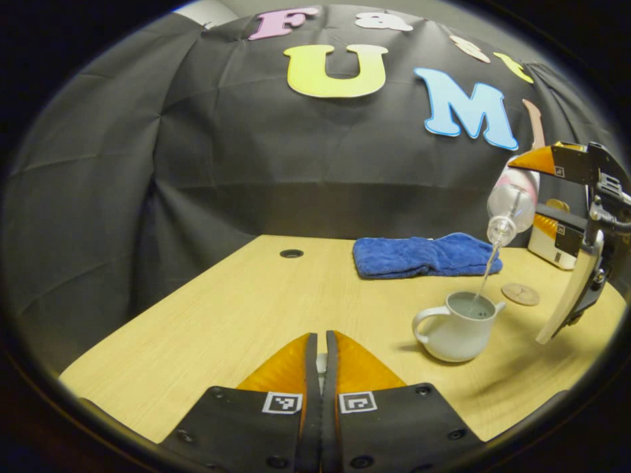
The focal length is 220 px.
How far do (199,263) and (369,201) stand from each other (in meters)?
0.63

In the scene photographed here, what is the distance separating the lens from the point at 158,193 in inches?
24.58

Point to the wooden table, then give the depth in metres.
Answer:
[238,310], 0.286 metres

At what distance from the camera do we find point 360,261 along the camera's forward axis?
43.5 centimetres

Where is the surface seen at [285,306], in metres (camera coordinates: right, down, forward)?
(-0.046, 0.119, 0.303)

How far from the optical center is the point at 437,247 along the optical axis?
45.0 cm

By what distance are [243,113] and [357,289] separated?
2.095 ft

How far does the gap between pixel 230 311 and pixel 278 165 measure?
0.47 metres

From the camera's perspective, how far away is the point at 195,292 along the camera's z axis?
0.32 m

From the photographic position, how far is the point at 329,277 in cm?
40.7

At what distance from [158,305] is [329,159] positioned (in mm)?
565

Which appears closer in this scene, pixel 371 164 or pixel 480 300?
pixel 480 300

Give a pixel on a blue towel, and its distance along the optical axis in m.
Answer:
(427, 255), 0.402 m

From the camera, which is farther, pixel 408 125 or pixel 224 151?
pixel 224 151

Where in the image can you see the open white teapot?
[459, 326]

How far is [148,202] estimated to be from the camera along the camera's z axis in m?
0.61

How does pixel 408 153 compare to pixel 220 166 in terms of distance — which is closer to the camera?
pixel 408 153

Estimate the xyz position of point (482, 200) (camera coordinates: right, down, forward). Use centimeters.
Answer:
(54.8, -13.8, 54.4)

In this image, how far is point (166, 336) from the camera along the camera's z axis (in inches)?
7.85

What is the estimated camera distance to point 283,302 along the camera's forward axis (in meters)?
0.32
